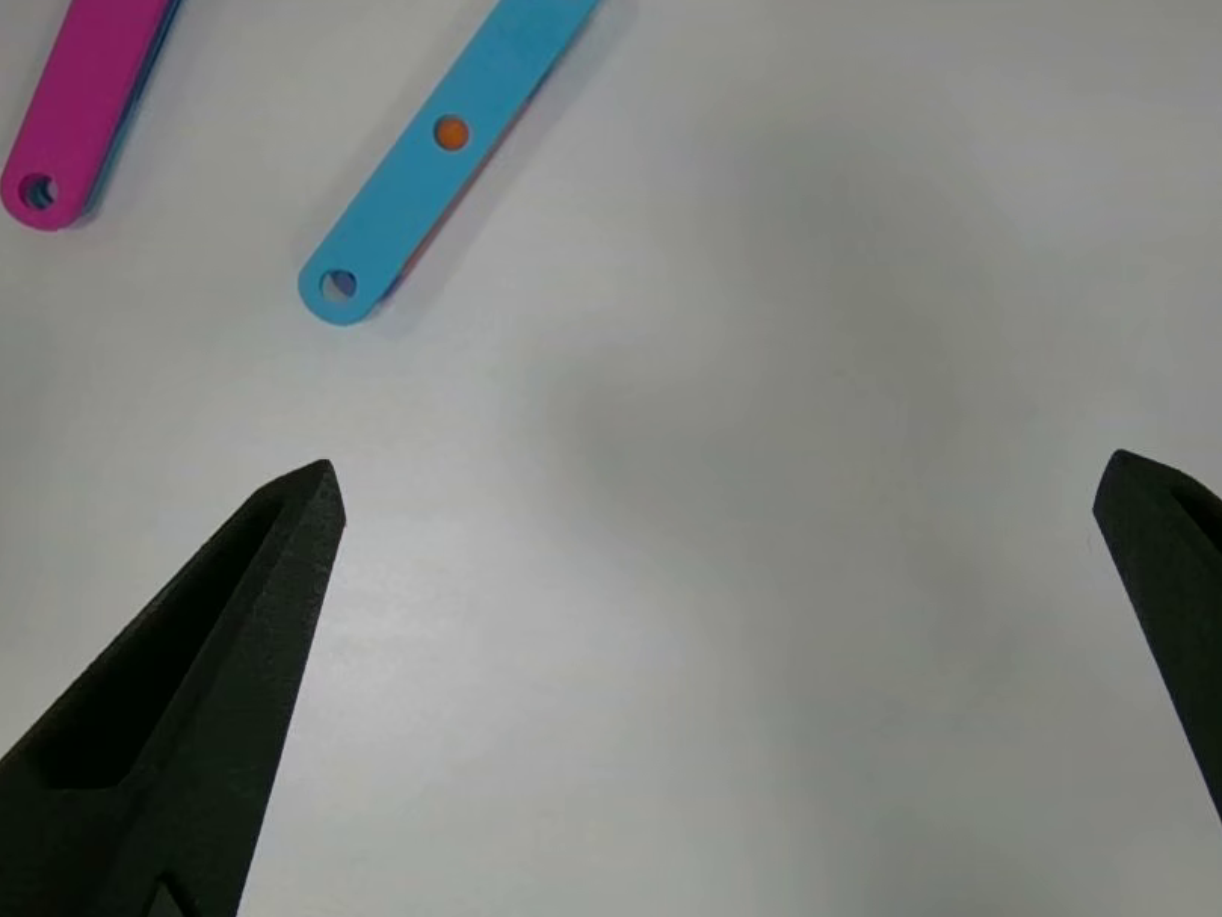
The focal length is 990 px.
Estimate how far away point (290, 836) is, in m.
0.28
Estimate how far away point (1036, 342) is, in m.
0.29
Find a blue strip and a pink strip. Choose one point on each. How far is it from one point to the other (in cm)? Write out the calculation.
Blue strip: pixel (419, 182), depth ≈ 25.9 cm
Pink strip: pixel (111, 30), depth ≈ 24.9 cm
Offset in the image plane ≈ 8.4 cm
Depth offset = 25.9 − 24.9 = 1.0 cm
Distance = √(offset in the image plane² + depth offset²) = √(8.4² + 1.0²) = 8.5 cm
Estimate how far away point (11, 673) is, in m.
0.27
